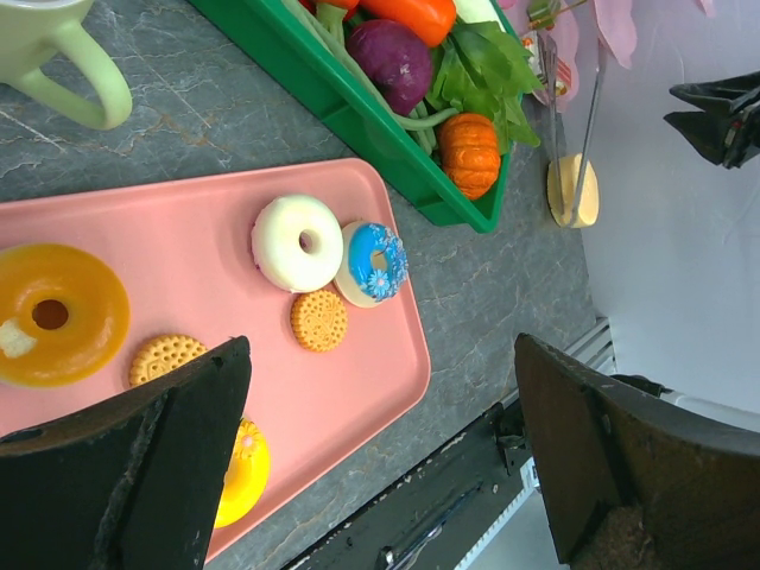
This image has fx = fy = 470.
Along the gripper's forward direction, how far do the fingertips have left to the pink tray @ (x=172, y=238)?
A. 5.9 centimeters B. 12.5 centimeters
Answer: B
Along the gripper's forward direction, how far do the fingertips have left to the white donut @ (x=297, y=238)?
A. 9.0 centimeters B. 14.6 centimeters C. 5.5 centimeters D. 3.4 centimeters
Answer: B
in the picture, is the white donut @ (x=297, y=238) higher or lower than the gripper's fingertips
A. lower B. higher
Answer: B
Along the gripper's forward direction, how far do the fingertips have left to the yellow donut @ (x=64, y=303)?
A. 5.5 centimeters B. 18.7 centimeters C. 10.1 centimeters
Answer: A
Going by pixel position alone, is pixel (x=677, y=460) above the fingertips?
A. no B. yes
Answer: A
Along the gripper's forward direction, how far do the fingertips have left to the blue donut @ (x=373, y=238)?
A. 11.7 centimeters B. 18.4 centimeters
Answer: B
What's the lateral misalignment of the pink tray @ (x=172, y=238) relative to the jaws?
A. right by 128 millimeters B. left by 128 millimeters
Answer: B
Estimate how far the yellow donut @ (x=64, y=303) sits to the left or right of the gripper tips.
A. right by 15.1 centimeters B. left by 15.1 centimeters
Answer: B
